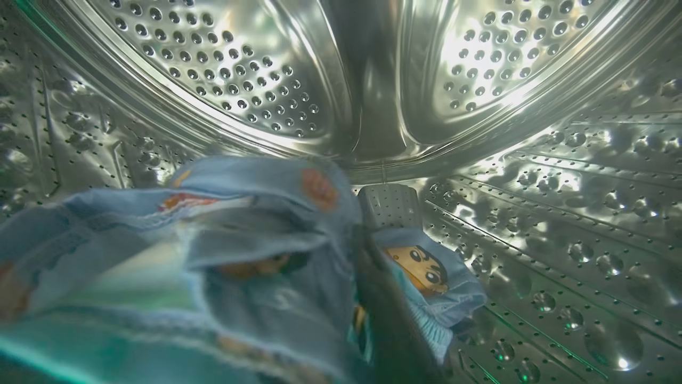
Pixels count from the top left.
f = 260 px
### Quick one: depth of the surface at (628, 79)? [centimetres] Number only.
18.7

